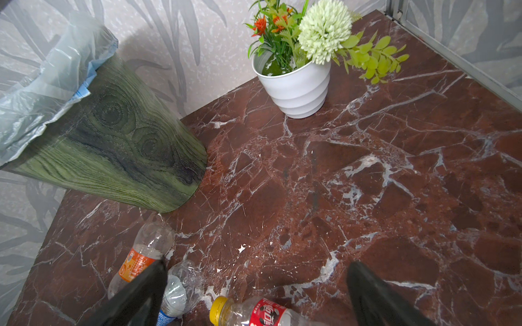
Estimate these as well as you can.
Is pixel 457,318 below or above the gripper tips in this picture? Below.
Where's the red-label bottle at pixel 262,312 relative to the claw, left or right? Right.
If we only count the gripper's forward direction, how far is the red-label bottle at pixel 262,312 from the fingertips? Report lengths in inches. 2.0 inches.
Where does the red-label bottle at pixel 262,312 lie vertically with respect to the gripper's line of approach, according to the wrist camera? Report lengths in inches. 5.5 inches down.
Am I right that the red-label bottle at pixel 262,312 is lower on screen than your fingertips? Yes.
